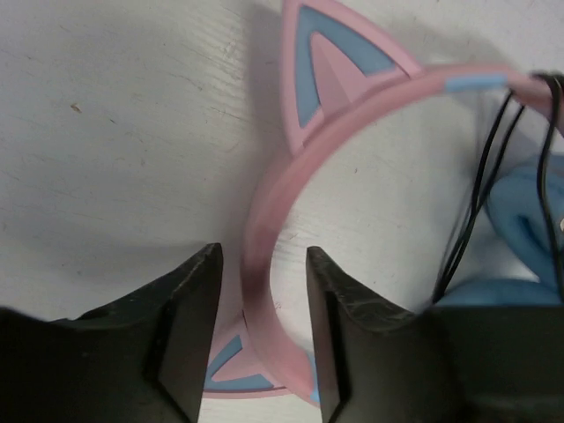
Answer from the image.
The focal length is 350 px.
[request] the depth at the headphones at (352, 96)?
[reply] 4.9 inches
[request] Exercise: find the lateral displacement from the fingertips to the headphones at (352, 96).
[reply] Right 1.3 inches
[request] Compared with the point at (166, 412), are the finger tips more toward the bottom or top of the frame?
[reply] Top
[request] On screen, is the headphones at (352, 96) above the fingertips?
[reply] Yes
